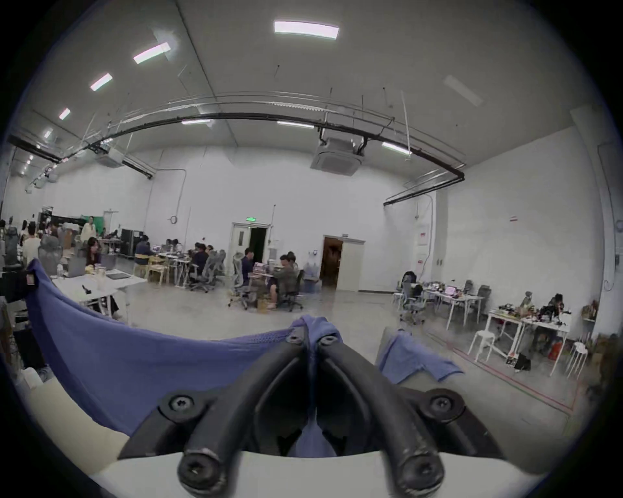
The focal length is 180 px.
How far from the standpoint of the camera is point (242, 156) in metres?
6.550

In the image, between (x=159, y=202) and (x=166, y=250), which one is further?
(x=159, y=202)

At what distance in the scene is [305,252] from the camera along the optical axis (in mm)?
6901

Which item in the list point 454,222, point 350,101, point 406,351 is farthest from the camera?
point 454,222

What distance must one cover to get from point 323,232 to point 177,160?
720.8cm

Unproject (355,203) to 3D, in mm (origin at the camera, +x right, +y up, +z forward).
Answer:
(1791, 1841, 7160)

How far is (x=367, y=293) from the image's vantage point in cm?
707.9

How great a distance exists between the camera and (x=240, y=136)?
5.864m

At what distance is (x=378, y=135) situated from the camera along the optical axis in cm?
294.3

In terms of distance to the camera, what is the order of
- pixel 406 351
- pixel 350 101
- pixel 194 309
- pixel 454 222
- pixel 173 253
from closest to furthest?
pixel 406 351
pixel 194 309
pixel 350 101
pixel 173 253
pixel 454 222

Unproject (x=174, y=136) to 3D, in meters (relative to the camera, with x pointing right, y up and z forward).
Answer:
(-5.676, 4.636, 5.278)

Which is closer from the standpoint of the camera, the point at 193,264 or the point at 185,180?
the point at 193,264

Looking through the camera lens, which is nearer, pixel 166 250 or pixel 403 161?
pixel 166 250

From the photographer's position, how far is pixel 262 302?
12.249ft

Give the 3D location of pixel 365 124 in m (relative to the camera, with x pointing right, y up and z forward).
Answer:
(1.510, 3.485, 4.284)

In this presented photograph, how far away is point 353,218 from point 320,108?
478.0cm

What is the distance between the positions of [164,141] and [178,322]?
26.153 feet

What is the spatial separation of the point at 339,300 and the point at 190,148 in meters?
8.691

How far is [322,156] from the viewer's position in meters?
3.408

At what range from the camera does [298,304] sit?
4349 millimetres

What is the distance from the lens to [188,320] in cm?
250.0

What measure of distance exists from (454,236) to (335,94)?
6.467 metres

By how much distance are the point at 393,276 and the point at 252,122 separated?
8.042 meters
